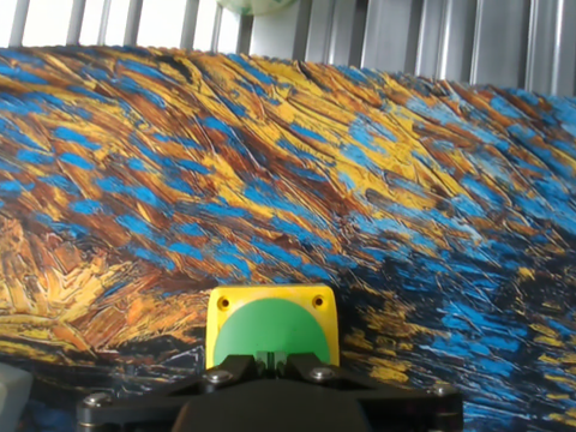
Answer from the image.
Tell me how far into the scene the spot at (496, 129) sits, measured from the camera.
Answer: 15.0 inches
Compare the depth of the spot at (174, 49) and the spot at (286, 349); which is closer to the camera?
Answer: the spot at (286, 349)
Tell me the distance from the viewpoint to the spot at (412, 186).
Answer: 14.8 inches
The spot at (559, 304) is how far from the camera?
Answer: 14.6 inches
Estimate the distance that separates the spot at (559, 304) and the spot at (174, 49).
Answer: 12.4 inches
